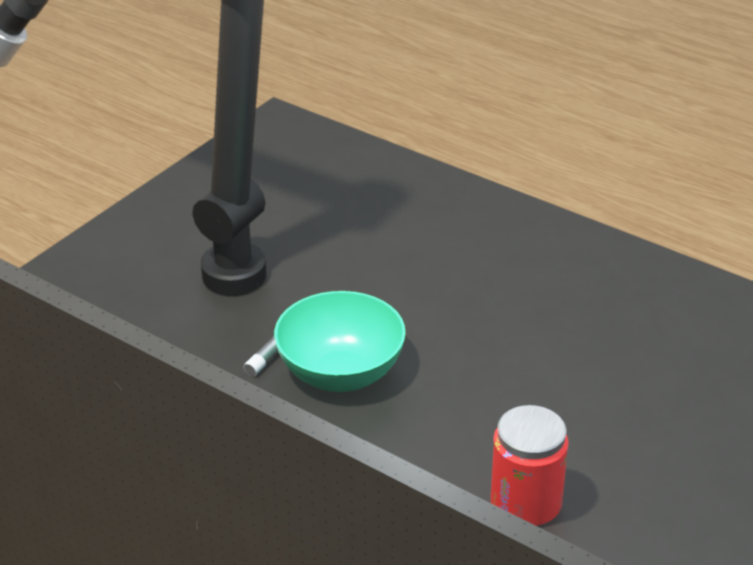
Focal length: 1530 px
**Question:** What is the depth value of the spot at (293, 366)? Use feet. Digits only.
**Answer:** 6.4

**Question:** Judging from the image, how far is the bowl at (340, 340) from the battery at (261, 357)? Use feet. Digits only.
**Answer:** 0.4

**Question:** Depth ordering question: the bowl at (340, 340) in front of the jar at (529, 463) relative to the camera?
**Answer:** no

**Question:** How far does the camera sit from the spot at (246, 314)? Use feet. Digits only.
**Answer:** 7.0

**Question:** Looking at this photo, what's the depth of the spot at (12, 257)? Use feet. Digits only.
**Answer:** 11.4

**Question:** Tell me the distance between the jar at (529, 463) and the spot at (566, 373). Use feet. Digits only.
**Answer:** 1.0

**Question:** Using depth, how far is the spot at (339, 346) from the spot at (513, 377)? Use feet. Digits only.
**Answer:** 0.8

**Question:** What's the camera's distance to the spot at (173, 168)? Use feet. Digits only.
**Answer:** 8.0

